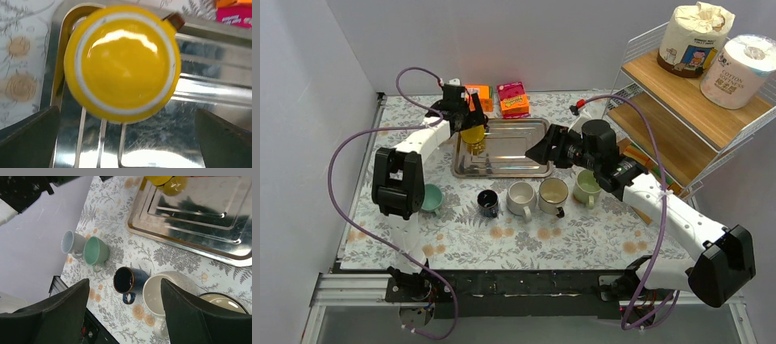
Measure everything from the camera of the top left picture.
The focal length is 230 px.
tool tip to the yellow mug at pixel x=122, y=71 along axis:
25 mm
